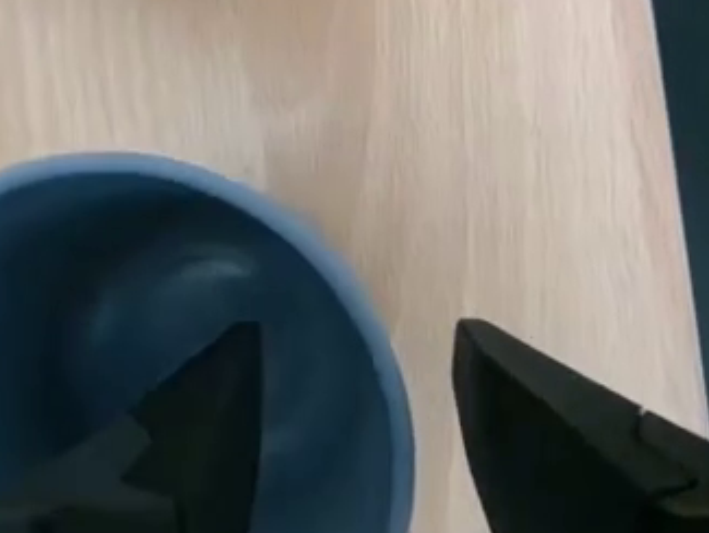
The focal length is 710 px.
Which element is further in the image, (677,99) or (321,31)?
(677,99)

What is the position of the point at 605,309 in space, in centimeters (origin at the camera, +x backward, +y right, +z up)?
(-19.0, 6.4, -1.1)

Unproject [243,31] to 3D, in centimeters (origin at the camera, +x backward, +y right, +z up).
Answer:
(-18.2, -3.0, 6.2)

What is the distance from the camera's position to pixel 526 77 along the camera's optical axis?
184 millimetres

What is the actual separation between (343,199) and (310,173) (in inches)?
0.43

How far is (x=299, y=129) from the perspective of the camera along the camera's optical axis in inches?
7.27

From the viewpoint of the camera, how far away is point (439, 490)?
0.195 meters

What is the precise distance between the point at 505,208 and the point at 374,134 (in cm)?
3.9

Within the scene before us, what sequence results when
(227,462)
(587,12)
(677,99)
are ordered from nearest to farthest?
(227,462) < (587,12) < (677,99)

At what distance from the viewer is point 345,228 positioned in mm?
187

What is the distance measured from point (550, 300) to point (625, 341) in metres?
0.022

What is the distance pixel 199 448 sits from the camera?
66mm

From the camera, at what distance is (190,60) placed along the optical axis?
182 millimetres

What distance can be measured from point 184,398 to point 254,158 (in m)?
0.117

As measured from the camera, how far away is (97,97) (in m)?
0.183

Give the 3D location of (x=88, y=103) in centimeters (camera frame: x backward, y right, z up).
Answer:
(-18.3, -7.2, 4.4)

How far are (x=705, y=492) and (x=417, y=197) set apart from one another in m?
0.131

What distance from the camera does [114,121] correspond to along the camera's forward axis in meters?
0.183

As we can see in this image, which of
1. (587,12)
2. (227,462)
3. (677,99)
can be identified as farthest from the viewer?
(677,99)

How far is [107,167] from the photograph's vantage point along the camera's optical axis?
0.362 ft

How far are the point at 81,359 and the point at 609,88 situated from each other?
0.146 meters

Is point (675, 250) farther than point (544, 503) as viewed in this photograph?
Yes

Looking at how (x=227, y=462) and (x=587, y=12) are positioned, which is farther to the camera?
(x=587, y=12)
